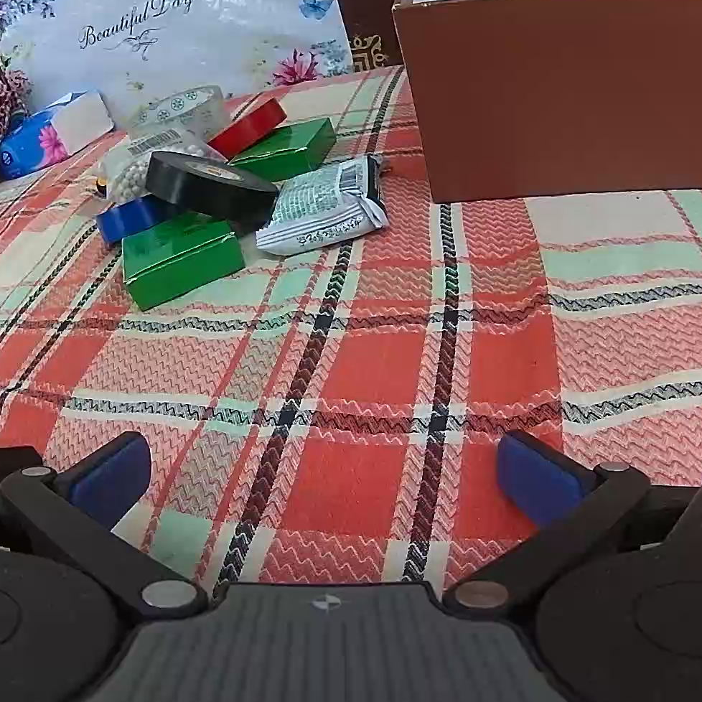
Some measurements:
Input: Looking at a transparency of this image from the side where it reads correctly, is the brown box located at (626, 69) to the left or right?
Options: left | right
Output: right
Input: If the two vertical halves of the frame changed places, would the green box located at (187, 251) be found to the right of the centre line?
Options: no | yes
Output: yes
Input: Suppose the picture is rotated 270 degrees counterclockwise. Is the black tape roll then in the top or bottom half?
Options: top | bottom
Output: top
